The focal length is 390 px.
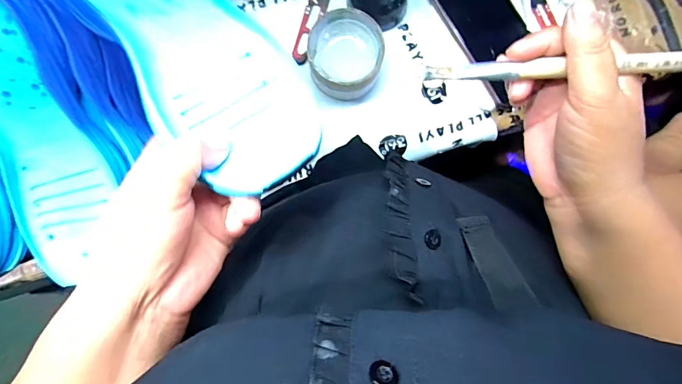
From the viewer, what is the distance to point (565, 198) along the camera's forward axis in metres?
0.25

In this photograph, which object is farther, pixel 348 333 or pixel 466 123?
pixel 466 123

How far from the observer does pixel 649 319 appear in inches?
9.57

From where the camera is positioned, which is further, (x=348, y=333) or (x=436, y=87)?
(x=436, y=87)

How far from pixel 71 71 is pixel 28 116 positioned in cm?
5.5

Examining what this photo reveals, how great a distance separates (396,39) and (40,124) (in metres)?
0.37

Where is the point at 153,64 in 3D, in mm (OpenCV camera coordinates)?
(-125, -85, 261)

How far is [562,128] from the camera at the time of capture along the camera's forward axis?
223mm

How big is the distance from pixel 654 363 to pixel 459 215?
13.5 cm

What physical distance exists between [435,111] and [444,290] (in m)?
0.28

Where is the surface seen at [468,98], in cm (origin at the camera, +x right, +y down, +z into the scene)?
(15.5, -11.3, 45.9)

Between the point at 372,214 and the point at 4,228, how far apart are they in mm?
347

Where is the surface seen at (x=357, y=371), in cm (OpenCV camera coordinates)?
(0.7, 7.2, 15.6)

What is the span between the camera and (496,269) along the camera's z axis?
0.25 metres

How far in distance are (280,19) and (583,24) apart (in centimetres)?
34.0

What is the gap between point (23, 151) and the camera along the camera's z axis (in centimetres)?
35.3

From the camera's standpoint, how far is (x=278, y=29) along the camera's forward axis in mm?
453

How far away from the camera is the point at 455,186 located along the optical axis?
32.0 centimetres

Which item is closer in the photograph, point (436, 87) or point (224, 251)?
point (224, 251)

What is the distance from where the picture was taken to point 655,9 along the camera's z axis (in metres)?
0.48

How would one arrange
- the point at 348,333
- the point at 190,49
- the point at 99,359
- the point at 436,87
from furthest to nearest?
the point at 436,87 → the point at 190,49 → the point at 99,359 → the point at 348,333

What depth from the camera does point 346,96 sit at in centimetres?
44.8

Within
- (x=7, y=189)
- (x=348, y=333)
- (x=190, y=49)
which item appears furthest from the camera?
(x=7, y=189)
